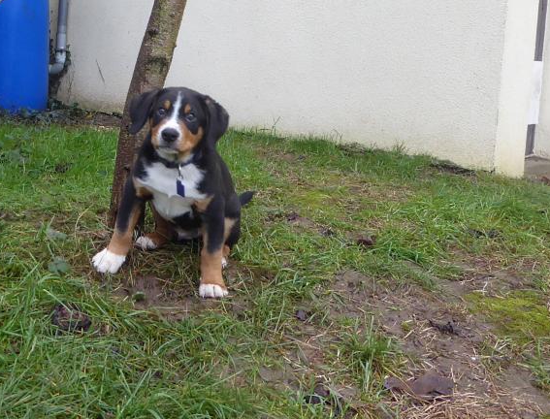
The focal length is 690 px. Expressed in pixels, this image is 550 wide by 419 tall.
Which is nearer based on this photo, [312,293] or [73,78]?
[312,293]

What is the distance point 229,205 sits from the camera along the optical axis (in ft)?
10.8

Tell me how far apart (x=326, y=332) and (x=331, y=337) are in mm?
40

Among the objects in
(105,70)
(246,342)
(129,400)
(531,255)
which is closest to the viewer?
(129,400)

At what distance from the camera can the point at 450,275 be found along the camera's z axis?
3.65m

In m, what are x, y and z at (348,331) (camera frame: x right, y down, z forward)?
(0.31, 0.52, 2.94)

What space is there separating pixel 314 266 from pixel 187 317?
2.83ft

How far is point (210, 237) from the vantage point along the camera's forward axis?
3012mm

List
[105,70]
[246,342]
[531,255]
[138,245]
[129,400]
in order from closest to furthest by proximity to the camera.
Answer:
[129,400]
[246,342]
[138,245]
[531,255]
[105,70]

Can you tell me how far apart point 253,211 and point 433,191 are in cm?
159

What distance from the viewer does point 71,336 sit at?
254cm

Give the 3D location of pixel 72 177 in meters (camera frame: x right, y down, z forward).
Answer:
(-1.37, -0.22, 4.64)

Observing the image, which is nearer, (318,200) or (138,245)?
(138,245)

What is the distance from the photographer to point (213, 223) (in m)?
3.02

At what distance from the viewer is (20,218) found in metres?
3.63

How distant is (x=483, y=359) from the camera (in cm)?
290

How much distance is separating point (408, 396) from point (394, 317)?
0.59 meters

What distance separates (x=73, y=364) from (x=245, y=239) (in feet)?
4.78

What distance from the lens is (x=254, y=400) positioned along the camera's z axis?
234cm

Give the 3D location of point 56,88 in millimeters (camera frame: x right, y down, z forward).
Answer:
(-2585, -1430, 8137)

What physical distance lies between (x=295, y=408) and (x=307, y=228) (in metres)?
1.77

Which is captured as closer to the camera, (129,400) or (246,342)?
(129,400)

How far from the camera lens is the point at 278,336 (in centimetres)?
285
